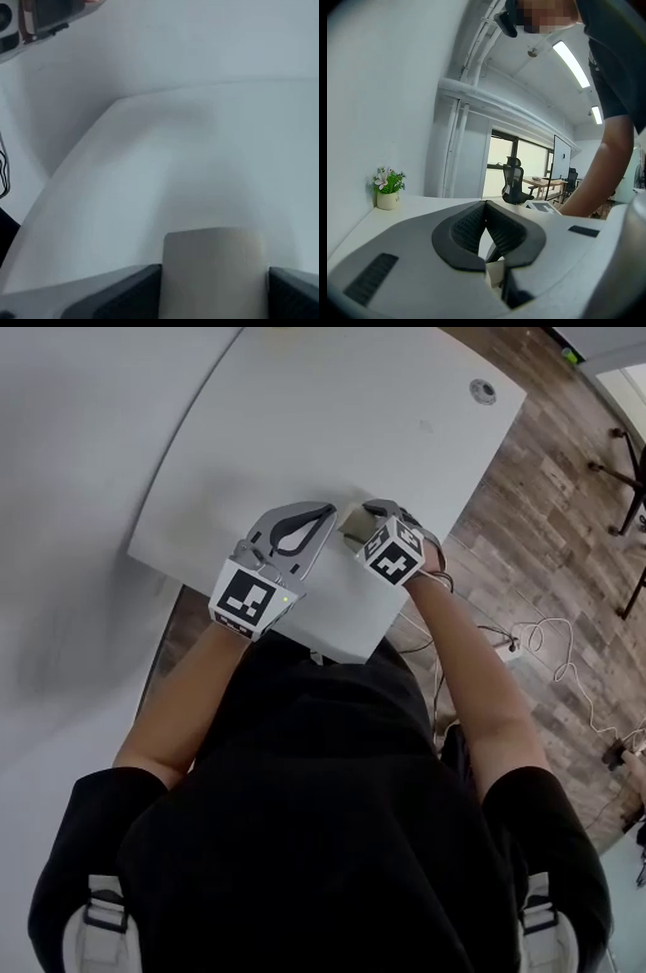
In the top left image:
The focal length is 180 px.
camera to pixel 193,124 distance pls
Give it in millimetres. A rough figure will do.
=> about 331 millimetres
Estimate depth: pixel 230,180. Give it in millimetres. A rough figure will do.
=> about 214 millimetres
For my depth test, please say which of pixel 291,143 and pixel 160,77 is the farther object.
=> pixel 160,77
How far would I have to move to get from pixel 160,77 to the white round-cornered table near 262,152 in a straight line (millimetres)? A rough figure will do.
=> about 365 millimetres
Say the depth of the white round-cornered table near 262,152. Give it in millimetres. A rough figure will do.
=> about 226 millimetres
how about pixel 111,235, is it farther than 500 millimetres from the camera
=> no
